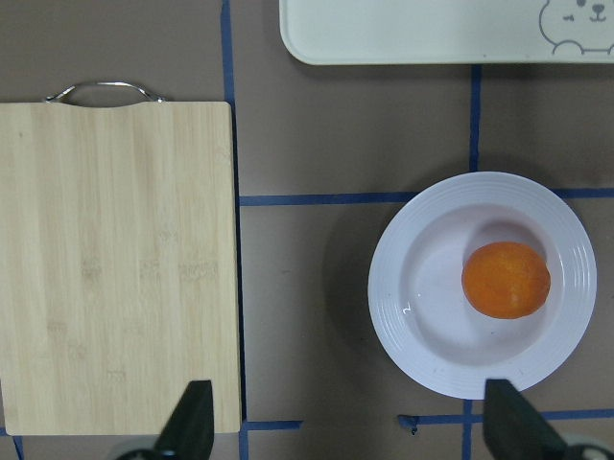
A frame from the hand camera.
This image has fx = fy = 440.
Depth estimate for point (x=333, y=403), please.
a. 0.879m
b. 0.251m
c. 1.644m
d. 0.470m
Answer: d
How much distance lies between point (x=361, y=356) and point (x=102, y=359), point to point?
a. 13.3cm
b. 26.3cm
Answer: b
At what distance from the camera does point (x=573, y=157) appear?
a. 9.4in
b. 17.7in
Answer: b
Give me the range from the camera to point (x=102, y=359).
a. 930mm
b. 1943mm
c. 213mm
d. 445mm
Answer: d
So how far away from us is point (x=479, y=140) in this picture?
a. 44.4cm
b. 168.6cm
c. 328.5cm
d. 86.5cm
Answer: a
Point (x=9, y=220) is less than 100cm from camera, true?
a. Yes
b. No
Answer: a
